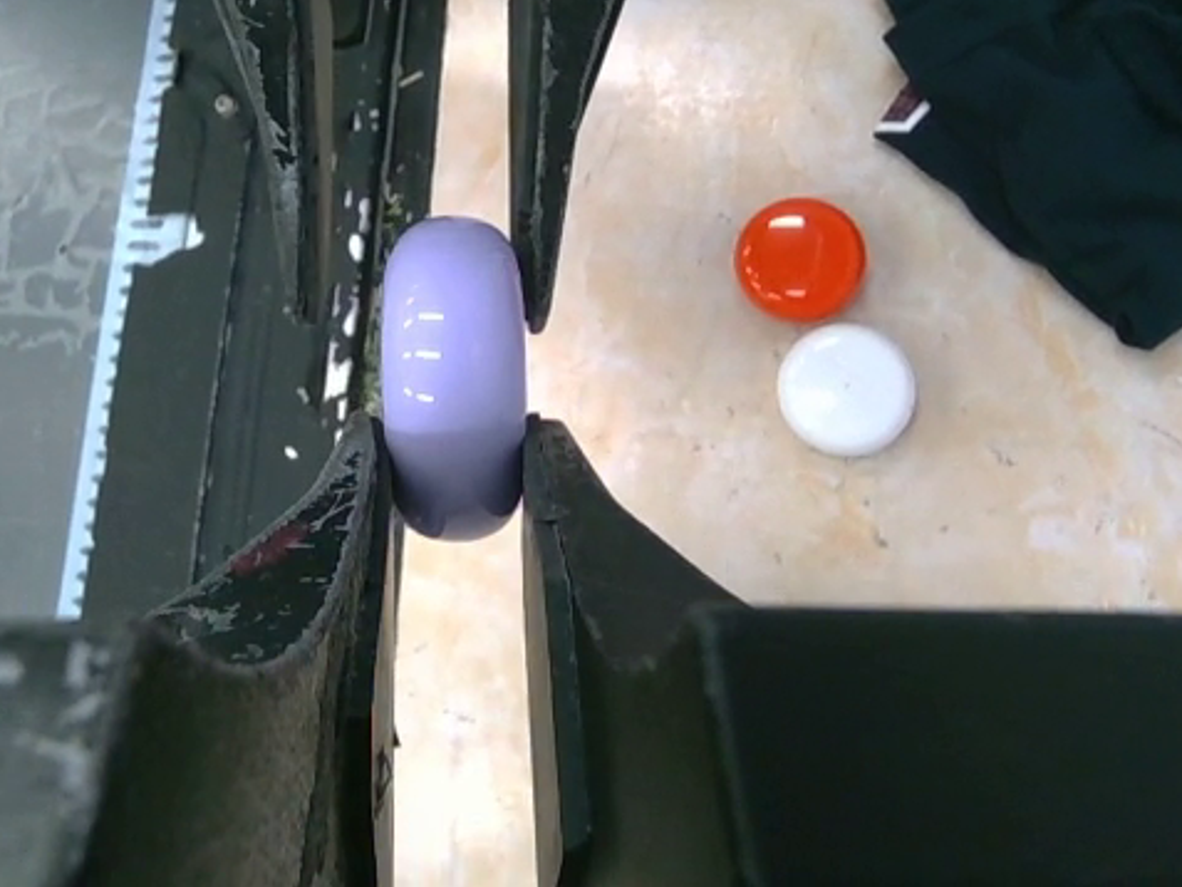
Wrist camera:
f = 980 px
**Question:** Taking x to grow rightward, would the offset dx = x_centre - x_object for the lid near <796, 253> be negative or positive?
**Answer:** negative

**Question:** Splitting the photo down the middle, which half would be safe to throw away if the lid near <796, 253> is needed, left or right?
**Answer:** left

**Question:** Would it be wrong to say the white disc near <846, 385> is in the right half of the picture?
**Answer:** no

